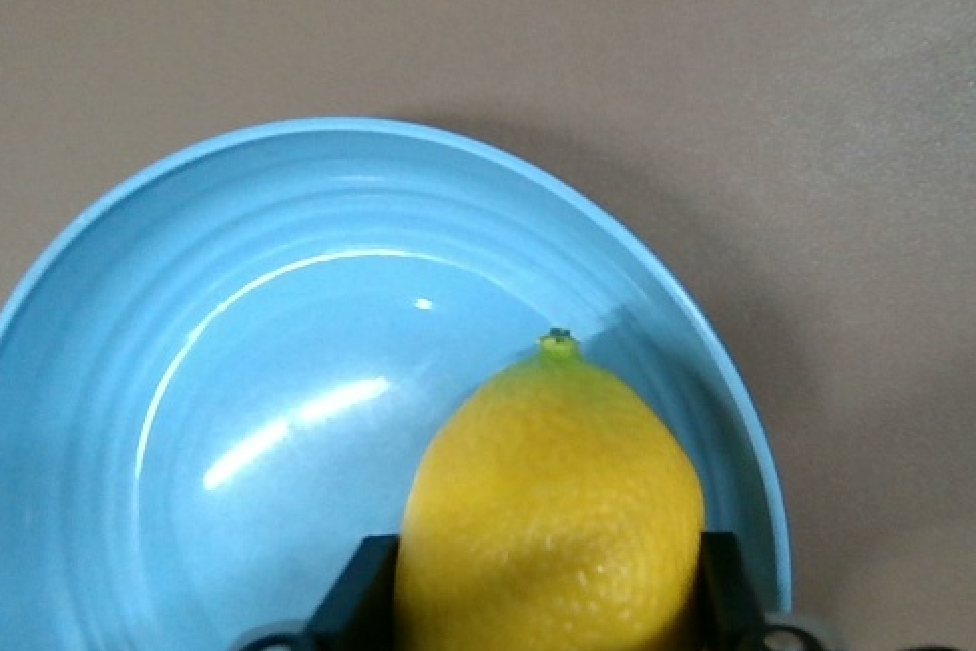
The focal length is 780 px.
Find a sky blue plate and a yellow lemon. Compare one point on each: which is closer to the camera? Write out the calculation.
Sky blue plate: pixel (173, 398), depth ≈ 19.3 cm
Yellow lemon: pixel (549, 539), depth ≈ 12.8 cm
Compare the depths: 12.8 < 19.3
Closer: yellow lemon
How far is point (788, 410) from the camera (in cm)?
17.7
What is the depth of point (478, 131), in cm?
18.5
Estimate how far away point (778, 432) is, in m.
0.18
